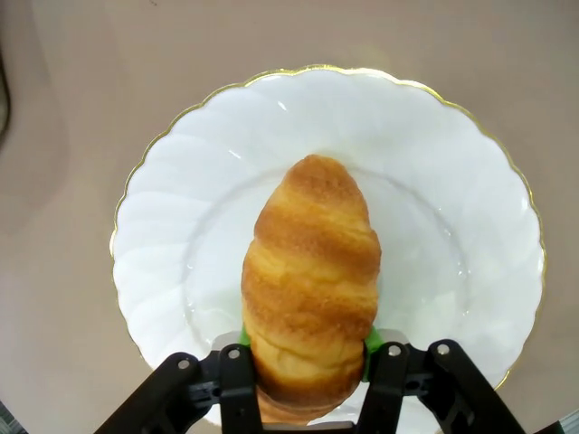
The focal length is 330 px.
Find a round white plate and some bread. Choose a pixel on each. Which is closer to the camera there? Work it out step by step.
Round white plate: at (181, 226), depth ≈ 14.7 cm
Bread: at (310, 270), depth ≈ 10.4 cm
Compare the depths: 10.4 < 14.7
Answer: bread
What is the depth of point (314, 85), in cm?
11.5
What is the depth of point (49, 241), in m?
0.182
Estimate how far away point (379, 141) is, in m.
0.119
